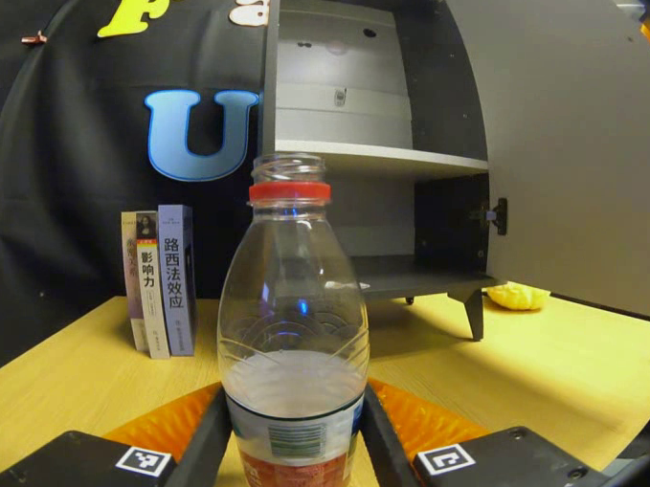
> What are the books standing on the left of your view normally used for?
Reading
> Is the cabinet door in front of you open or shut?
Open
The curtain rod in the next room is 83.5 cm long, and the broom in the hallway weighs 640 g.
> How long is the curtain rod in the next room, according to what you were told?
83.5 cm
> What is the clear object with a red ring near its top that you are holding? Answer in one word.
Bottle
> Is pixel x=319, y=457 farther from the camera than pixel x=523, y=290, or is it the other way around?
pixel x=523, y=290
